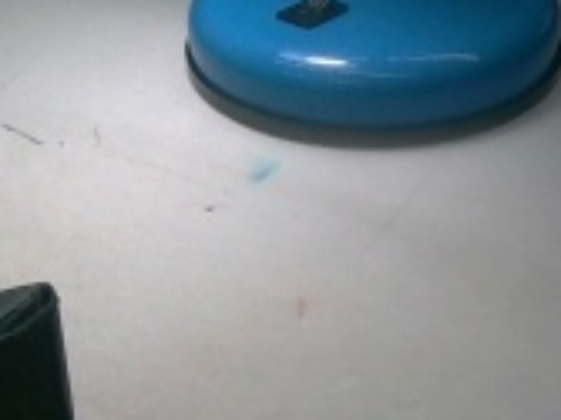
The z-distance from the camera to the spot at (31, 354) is 8.0 cm.
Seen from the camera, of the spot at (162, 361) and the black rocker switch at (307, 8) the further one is the black rocker switch at (307, 8).
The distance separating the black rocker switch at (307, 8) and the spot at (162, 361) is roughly 14.0 cm.
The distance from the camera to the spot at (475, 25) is 24.7 cm.
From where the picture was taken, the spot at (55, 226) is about 21.8 cm away.
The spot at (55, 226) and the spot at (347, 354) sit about 9.8 cm from each other.
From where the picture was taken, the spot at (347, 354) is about 16.9 cm away.
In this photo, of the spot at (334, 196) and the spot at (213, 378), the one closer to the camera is the spot at (213, 378).
